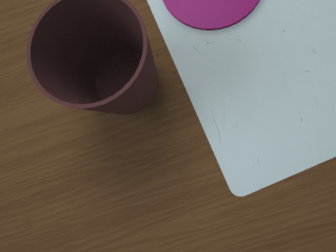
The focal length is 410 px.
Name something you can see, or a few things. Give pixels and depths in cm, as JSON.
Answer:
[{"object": "cup", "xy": [92, 53], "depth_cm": 37.4}]

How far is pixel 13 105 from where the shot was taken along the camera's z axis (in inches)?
16.15

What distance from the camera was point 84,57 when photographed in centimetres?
36.8

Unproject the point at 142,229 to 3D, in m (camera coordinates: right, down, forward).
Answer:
(-0.022, 0.092, 0.367)

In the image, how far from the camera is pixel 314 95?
356mm

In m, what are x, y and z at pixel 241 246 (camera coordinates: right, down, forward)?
(0.063, 0.103, 0.349)

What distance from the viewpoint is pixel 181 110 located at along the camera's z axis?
1.238 feet

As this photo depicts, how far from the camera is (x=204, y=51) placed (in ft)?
1.25

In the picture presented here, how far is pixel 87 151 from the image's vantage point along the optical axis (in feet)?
1.27

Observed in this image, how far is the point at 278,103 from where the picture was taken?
36.1 centimetres

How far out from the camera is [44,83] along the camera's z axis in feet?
1.00
